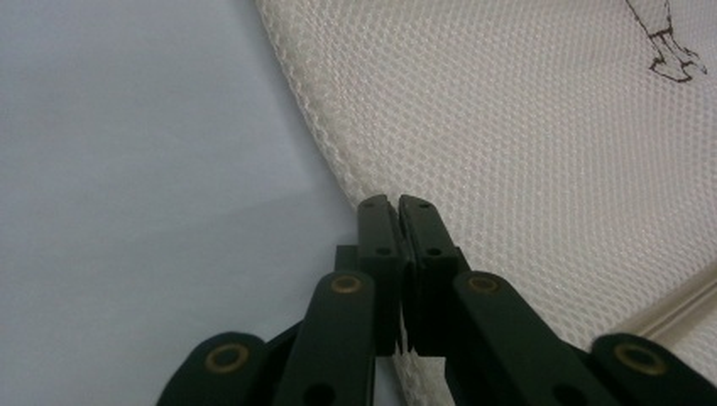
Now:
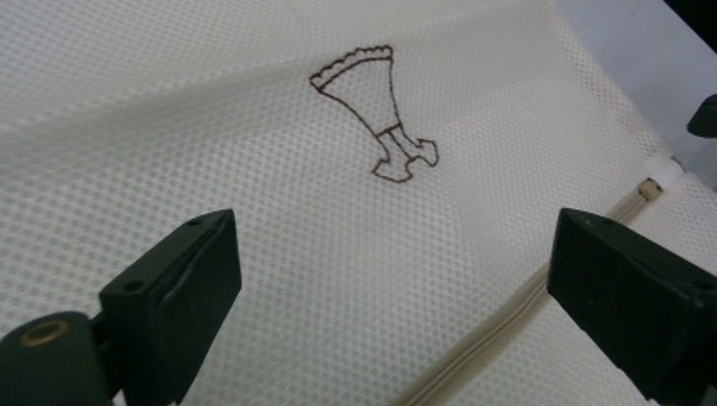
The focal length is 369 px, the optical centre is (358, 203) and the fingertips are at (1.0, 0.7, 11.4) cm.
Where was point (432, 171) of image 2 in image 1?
[706, 78]
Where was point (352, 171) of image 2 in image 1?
[632, 65]
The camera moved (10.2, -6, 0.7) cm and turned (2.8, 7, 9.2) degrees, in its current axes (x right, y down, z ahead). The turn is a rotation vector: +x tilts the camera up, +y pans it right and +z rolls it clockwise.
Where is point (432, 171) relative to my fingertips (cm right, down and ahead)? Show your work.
Same point in image 1: (706, 78)
Lens distortion: small
Corrected for the turn = (706, 78) rotated by (-2.8, -7, -9.2) degrees = (605, 64)
Disparity in x = 605 - 432 = 173 px
Pixels from centre = 605 - 358 = 247 px
Depth = (focal length * move right - pixels from centre * move ahead) / disparity = (369 * 10.2 - 247 * 0.7) / 173 = (3763.8 - 172.9) / 173 = 3590.9 / 173 = 20.8 cm
Right of the camera = (x - centre x) * depth / focal length = (432 - 358) * 20.8 / 369 = 4.2 cm
Down from the camera = (y - centre y) * depth / focal length = (171 - 203) * 20.8 / 369 = -1.8 cm
From the fingertips = (right, down, depth) - fingertips = (4.2, -1.8, 20.8) - (1.0, 0.7, 11.4) = (3.2, -2.5, 9.4) cm
Is that point where the fingertips would close? no
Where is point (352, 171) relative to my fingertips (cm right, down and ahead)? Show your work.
Same point in image 1: (632, 65)
Lens distortion: small
Corrected for the turn = (632, 65) rotated by (-2.8, -7, -9.2) degrees = (542, 60)
Disparity in x = 542 - 352 = 190 px
Pixels from centre = 542 - 358 = 184 px
Depth = (focal length * move right - pixels from centre * move ahead) / disparity = (369 * 10.2 - 184 * 0.7) / 190 = (3763.8 - 128.8) / 190 = 3635 / 190 = 19.1 cm
Right of the camera = (x - centre x) * depth / focal length = (352 - 358) * 19.1 / 369 = -0.3 cm
Down from the camera = (y - centre y) * depth / focal length = (171 - 203) * 19.1 / 369 = -1.7 cm
From the fingertips = (right, down, depth) - fingertips = (-0.3, -1.7, 19.1) - (1.0, 0.7, 11.4) = (-1.3, -2.4, 7.7) cm
Is that point where the fingertips would close? no
